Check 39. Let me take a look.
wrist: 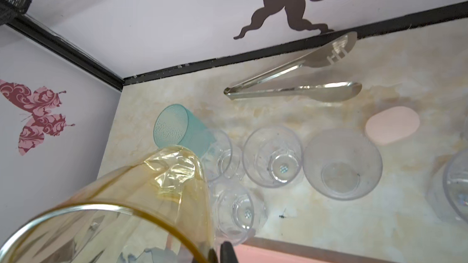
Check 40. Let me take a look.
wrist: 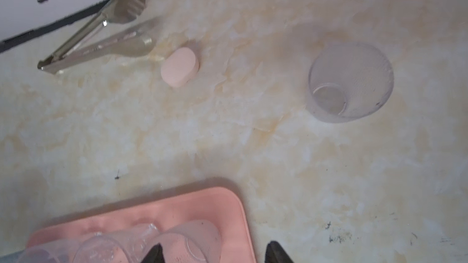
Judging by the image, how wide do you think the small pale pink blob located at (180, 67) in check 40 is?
roughly 59 millimeters
